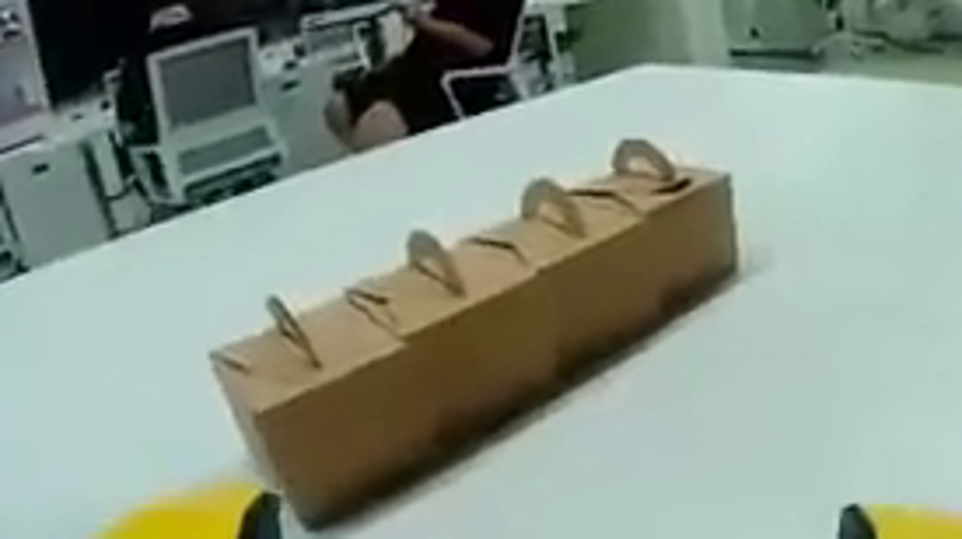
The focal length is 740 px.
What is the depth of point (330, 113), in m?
3.011
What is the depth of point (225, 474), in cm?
42.1
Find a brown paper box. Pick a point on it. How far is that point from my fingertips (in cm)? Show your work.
Where the fingertips would meet: at (528, 454), depth: about 12.4 cm
Brown paper box: at (467, 306), depth: about 42.0 cm
Ahead = object depth - fingertip depth = 42.0 - 12.4 = 29.6 cm
Right of the fingertips: about -4.1 cm
Down from the fingertips: about 2.8 cm
Distance = sqrt(ahead^2 + right^2 + down^2) = sqrt(29.6^2 + (-4.1)^2 + 2.8^2) = 30.0 cm
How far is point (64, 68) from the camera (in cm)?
411.0
